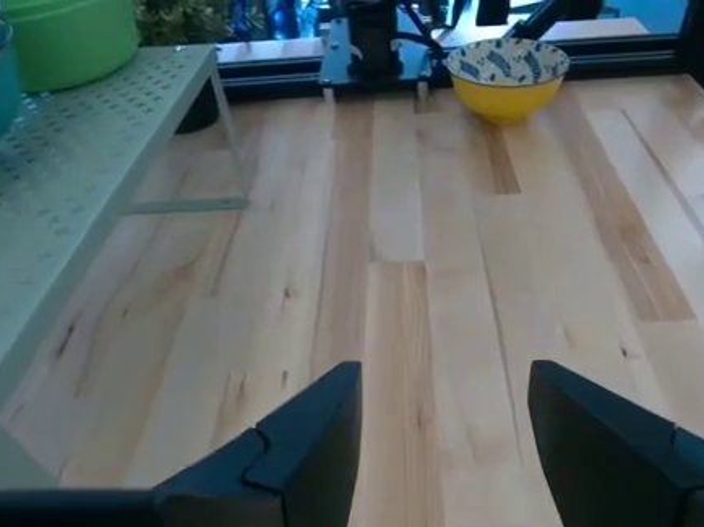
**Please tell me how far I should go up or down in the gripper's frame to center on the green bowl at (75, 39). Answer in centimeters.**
9.4 up

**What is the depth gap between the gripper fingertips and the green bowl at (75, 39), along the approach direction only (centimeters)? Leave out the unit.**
24.7

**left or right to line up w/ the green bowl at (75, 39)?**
left

